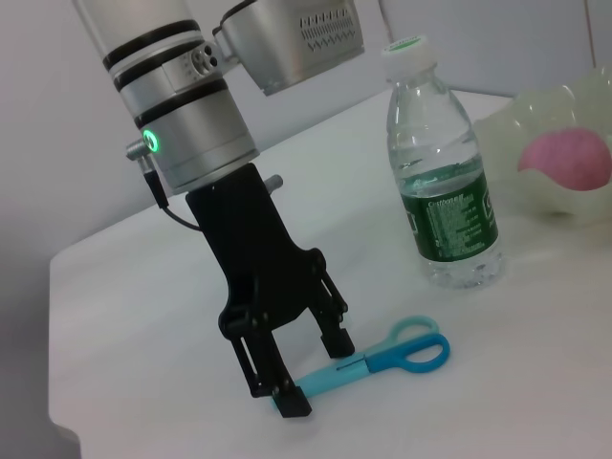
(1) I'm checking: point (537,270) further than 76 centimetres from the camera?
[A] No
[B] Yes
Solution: A
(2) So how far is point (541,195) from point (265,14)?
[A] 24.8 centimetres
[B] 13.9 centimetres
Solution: A
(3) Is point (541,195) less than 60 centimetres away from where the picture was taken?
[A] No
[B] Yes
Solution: B
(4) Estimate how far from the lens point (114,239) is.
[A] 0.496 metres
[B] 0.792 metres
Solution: B
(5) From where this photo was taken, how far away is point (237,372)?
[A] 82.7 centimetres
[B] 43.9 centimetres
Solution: B
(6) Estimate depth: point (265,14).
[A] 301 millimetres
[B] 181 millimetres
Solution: A
